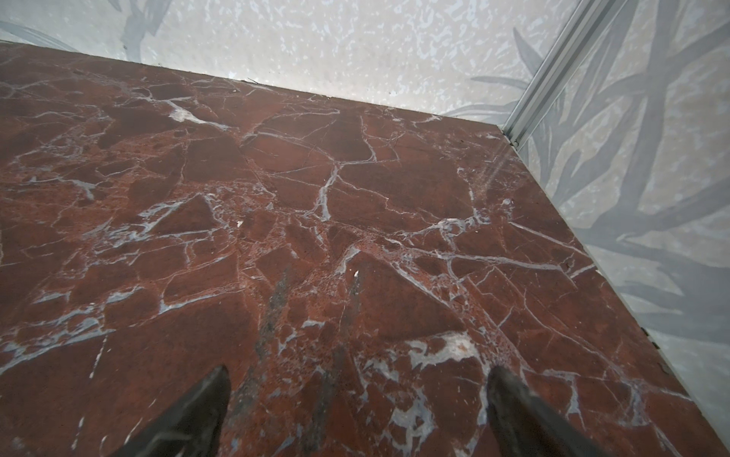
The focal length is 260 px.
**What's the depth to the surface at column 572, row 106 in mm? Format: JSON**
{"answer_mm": 372}

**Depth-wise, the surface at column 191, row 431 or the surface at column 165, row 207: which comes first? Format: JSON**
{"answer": "surface at column 191, row 431"}

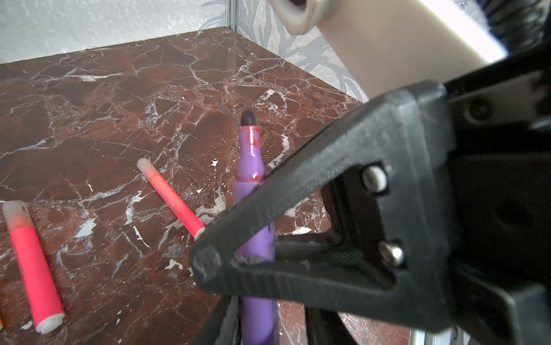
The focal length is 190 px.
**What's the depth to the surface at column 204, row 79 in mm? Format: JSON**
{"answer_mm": 424}

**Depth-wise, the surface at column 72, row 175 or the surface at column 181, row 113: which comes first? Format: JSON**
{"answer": "surface at column 72, row 175"}

